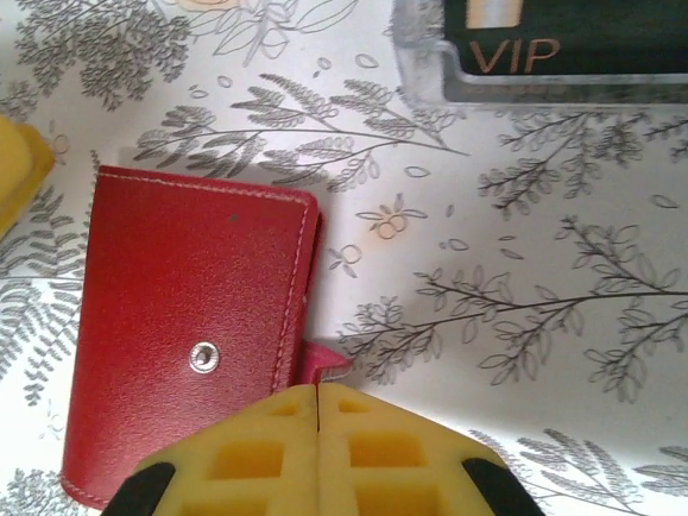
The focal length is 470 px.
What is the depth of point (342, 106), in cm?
14.1
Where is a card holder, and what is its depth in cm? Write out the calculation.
Position in the image: (201, 263)
Endpoints: (78, 334), (349, 365)
Span in pixels = √((349 − 78)² + (365 − 334)²) = 273 px
Actual span ≈ 8.7 cm
Distance from the camera = focal length × actual span ÷ span in pixels = 470 × 8.7 ÷ 273 = 15.0 cm
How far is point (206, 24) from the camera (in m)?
0.157
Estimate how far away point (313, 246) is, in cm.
13.6
